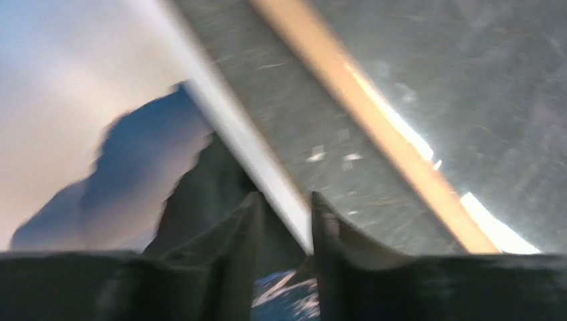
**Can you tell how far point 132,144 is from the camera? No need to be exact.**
About 19 centimetres.

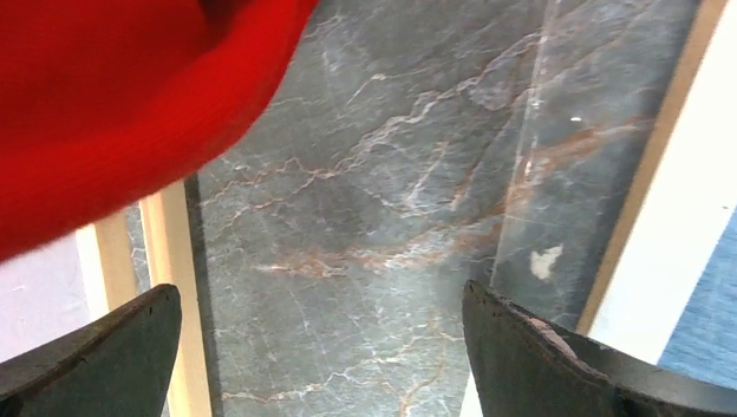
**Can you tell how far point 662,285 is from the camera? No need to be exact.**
About 13 centimetres.

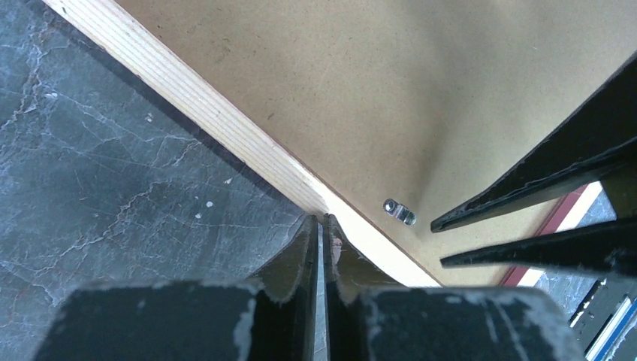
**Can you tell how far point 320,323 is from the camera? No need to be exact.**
About 18 centimetres.

